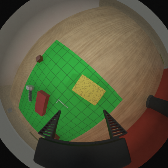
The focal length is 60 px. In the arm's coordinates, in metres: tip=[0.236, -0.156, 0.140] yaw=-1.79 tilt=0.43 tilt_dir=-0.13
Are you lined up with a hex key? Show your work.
Hex key: pixel (62, 102)
Going straight down, the gripper lands at: (84, 97)
Error right in the image ≈ -0.098 m
Error up in the image ≈ -0.026 m
Image right, in the arm's axes = (cos(yaw), sin(yaw)) = (cos(-1.79), sin(-1.79)) = (-0.217, -0.976)
Image up, in the arm's axes = (-sin(yaw), cos(yaw)) = (0.976, -0.217)
Move = error right × image right + error up × image up = -0.098 × (-0.217, -0.976) + (-0.026) × (0.976, -0.217) = (-0.004, 0.101) m
Target = tip + move = (0.236, -0.156) + (-0.004, 0.101) = (0.232, -0.055) m
Distance to move = √((-0.004)² + 0.101²) = 0.101 m
Lined up (within 0.02 m)? 0.101 ≥ 0.02, so no
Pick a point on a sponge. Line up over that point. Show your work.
Sponge: pixel (88, 90)
Going straight down, the gripper lands at: (84, 97)
Error right in the image ≈ 0.018 m
Error up in the image ≈ 0.033 m
Image right, in the arm's axes = (cos(yaw), sin(yaw)) = (cos(-1.79), sin(-1.79)) = (-0.217, -0.976)
Image up, in the arm's axes = (-sin(yaw), cos(yaw)) = (0.976, -0.217)
Move = error right × image right + error up × image up = 0.018 × (-0.217, -0.976) + 0.033 × (0.976, -0.217) = (0.028, -0.025) m
Target = tip + move = (0.236, -0.156) + (0.028, -0.025) = (0.264, -0.181) m
Distance to move = √(0.028² + (-0.025)²) = 0.038 m
Already lined up (within 0.02 m)? 0.038 ≥ 0.02, so no
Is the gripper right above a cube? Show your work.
Cube: pixel (39, 58)
Going straight down, the gripper lands at: (84, 97)
Error right in the image ≈ -0.207 m
Error up in the image ≈ 0.180 m
Image right, in the arm's axes = (cos(yaw), sin(yaw)) = (cos(-1.79), sin(-1.79)) = (-0.217, -0.976)
Image up, in the arm's axes = (-sin(yaw), cos(yaw)) = (0.976, -0.217)
Move = error right × image right + error up × image up = -0.207 × (-0.217, -0.976) + 0.180 × (0.976, -0.217) = (0.221, 0.163) m
Target = tip + move = (0.236, -0.156) + (0.221, 0.163) = (0.457, 0.007) m
Distance to move = √(0.221² + 0.163²) = 0.275 m
Lined up (within 0.02 m)? 0.275 ≥ 0.02, so no
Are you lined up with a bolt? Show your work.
Bolt: pixel (30, 93)
Going straight down, the gripper lands at: (84, 97)
Error right in the image ≈ -0.278 m
Error up in the image ≈ 0.012 m
Image right, in the arm's axes = (cos(yaw), sin(yaw)) = (cos(-1.79), sin(-1.79)) = (-0.217, -0.976)
Image up, in the arm's axes = (-sin(yaw), cos(yaw)) = (0.976, -0.217)
Move = error right × image right + error up × image up = -0.278 × (-0.217, -0.976) + 0.012 × (0.976, -0.217) = (0.072, 0.269) m
Target = tip + move = (0.236, -0.156) + (0.072, 0.269) = (0.308, 0.113) m
Distance to move = √(0.072² + 0.269²) = 0.278 m
Lined up (within 0.02 m)? 0.278 ≥ 0.02, so no
